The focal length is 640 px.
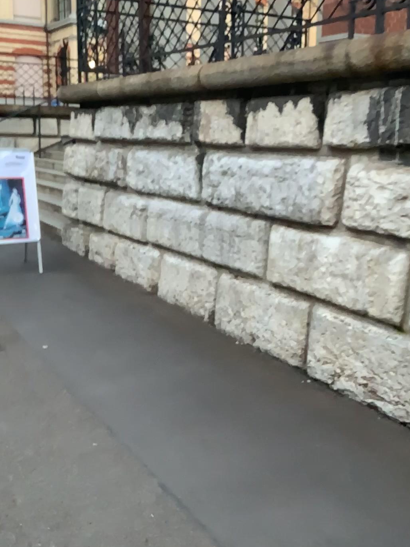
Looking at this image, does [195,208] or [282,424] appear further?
[195,208]

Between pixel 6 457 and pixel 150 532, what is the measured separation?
0.83m

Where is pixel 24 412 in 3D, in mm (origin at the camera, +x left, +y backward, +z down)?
(921, -3320, 706)

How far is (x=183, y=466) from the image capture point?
2.87 metres

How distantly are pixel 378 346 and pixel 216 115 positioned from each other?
2.17m

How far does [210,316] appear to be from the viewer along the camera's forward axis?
15.7 feet

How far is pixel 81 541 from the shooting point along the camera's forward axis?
2367 mm

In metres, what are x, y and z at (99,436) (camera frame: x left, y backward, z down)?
(0.50, -3.10, 0.77)

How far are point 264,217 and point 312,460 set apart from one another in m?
1.77

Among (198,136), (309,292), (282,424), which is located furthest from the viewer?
(198,136)

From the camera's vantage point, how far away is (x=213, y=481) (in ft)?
9.09

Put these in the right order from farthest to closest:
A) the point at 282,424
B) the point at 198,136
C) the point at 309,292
1. the point at 198,136
2. the point at 309,292
3. the point at 282,424

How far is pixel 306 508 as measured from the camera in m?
2.58

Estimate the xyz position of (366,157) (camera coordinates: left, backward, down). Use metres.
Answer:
(-0.88, -3.46, -0.63)

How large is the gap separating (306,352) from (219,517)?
62.8 inches

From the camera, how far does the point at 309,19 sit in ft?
12.4

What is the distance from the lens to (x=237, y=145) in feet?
14.6

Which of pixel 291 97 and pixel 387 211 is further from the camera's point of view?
pixel 291 97

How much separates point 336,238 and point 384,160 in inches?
21.3

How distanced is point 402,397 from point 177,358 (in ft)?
4.74

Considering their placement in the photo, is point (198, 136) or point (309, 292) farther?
point (198, 136)

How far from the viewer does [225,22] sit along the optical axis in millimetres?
4611

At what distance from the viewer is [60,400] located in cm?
348
